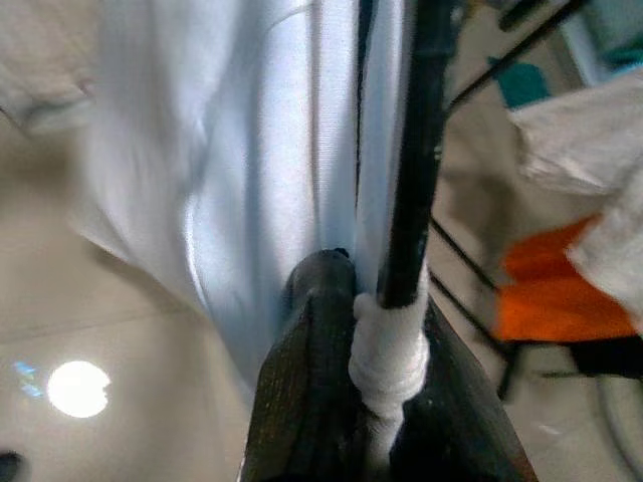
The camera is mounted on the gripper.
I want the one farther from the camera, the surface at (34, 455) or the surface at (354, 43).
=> the surface at (34, 455)
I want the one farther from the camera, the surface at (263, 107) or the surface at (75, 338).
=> the surface at (75, 338)
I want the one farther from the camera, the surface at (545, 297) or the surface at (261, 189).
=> the surface at (545, 297)
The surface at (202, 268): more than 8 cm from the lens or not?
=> yes
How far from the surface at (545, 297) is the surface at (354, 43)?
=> 91.0 cm
